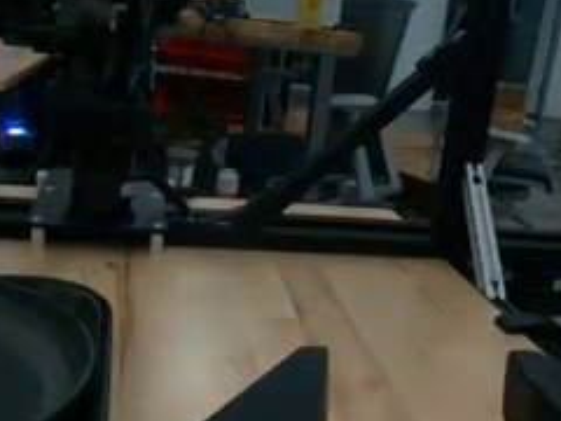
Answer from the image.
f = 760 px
How far does the camera sit from the spot at (x=209, y=403) (m)? Return JSON. -> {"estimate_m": 0.475}
Which one's further back, the spot at (x=106, y=267) or the spot at (x=26, y=344)? Return JSON. -> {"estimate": "spot at (x=106, y=267)"}
Is the spot at (x=106, y=211) or the spot at (x=244, y=354) the nearer one? Return JSON. -> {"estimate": "spot at (x=244, y=354)"}
